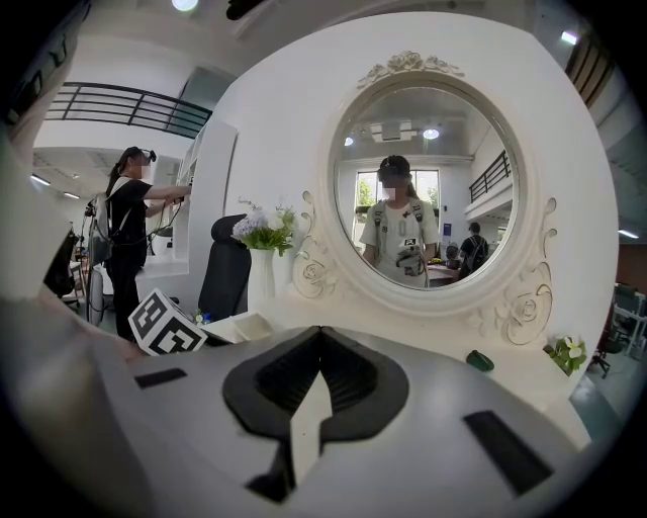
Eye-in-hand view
Which is nearer to the camera, would you say: the spot at pixel 221,329 or the spot at pixel 444,343?
Answer:
spot at pixel 444,343
How far does the camera sit from the spot at pixel 454,211 in inches?
Answer:
10.2
Based on this photo, what's the distance between the spot at pixel 251,226 and the spot at pixel 368,183 in inches?
Answer:
12.6
Report the depth value at the spot at pixel 410,149. Measure in inches.
Answer:
11.7
If I'm looking through this camera, how far away is the spot at pixel 358,225 in inches?
Answer:
14.5
Give me the range from the camera to the spot at pixel 251,226. Measure in inches.
Answer:
14.7
